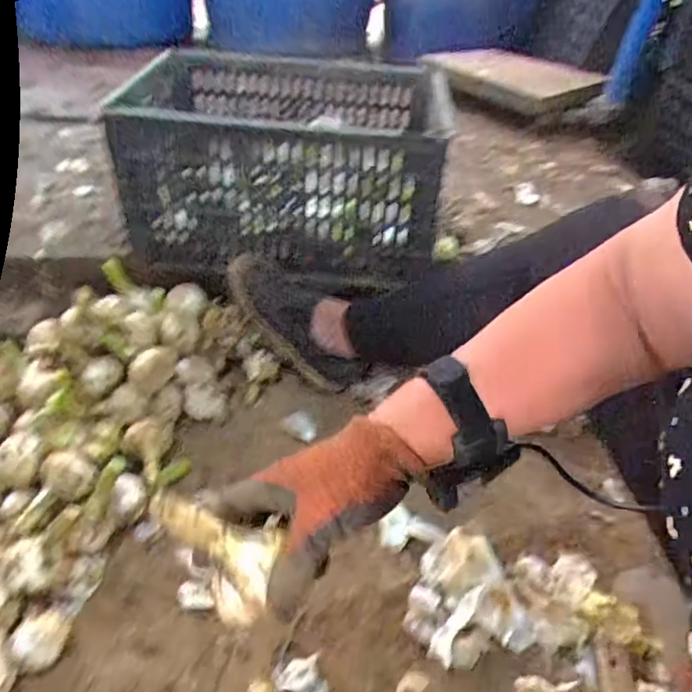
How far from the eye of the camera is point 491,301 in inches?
33.12

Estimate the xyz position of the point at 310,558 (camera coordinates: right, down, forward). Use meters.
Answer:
(-0.020, 0.121, 0.320)

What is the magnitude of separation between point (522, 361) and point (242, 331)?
1.587 feet

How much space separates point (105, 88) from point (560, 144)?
101.2cm

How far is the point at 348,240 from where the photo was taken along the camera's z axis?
0.779 m

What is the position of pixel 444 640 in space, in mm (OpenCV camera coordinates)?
(90, 270, 514)

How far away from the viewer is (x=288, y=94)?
0.831m

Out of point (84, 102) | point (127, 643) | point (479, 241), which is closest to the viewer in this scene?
point (127, 643)

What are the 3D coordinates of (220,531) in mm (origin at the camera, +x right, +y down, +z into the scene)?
(-77, 114, 345)

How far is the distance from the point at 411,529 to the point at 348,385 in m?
0.228

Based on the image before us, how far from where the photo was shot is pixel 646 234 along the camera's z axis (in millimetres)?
335

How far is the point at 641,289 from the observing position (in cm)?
33.8

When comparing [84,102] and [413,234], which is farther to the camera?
[84,102]

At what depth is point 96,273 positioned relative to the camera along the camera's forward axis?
820mm

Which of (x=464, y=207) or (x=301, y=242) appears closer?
(x=301, y=242)

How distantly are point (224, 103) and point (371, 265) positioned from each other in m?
0.339

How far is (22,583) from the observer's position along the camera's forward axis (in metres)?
0.511

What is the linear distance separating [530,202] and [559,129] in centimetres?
38.7

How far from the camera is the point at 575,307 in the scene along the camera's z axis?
35.3cm

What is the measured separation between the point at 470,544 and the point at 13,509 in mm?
465

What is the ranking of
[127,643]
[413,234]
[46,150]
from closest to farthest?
[127,643]
[413,234]
[46,150]

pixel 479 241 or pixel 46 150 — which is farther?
pixel 46 150

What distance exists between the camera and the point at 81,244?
84.1cm
